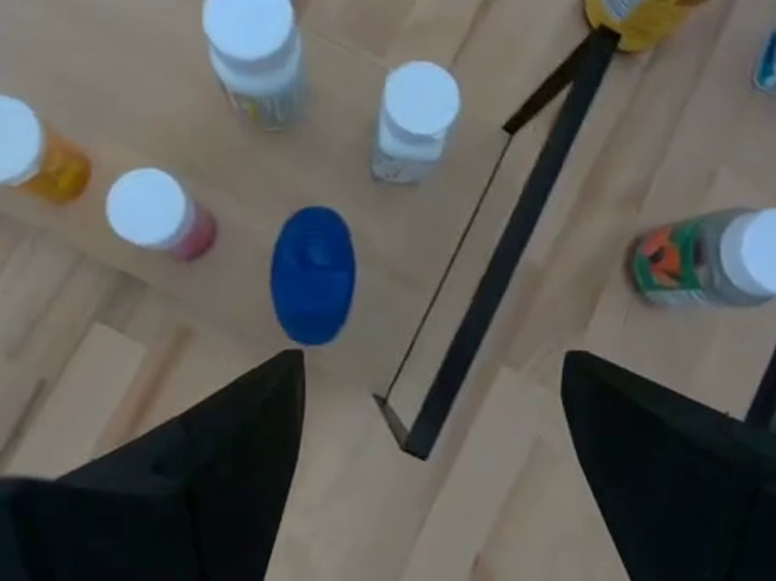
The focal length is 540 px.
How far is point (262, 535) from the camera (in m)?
0.082
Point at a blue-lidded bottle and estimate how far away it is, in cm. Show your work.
Location: (312, 272)
Opposite edges: (313, 207), (313, 344)
Span in pixels = 344 - 207 = 137 px
Real span ≈ 6.9 cm
Distance = focal length × real span / span in pixels = 540 × 6.9 / 137 = 27.2 cm
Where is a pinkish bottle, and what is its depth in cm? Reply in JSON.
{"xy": [149, 206], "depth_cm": 26.3}
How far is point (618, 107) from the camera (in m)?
0.426
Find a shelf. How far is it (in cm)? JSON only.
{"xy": [122, 64], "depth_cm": 34.2}
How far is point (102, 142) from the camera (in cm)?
33.8
